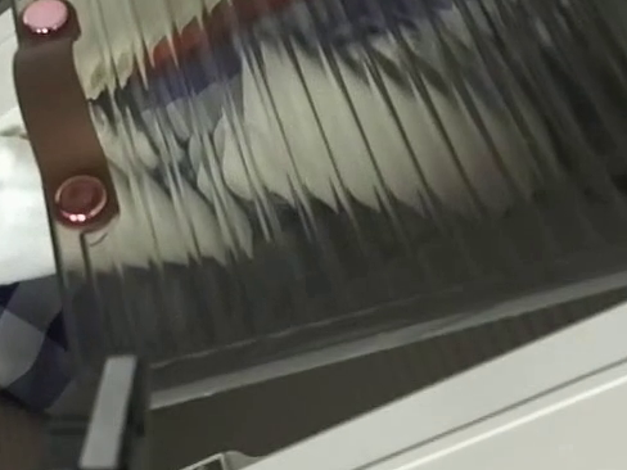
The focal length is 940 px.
> The surface at (x=486, y=417) nearer to the lens than the surface at (x=203, y=112)? (yes/no)
Yes.
> The surface at (x=22, y=362) nearer to the lens than the surface at (x=4, y=145)? (yes/no)
No.
> The surface at (x=118, y=125) nearer to the lens than the surface at (x=528, y=398)? (yes/no)
No.
> Estimate depth: the surface at (x=323, y=448). Answer in inches.
11.6 inches.
> Q: distance between the surface at (x=528, y=398) and the surface at (x=203, y=112) (inches)?
8.2 inches.
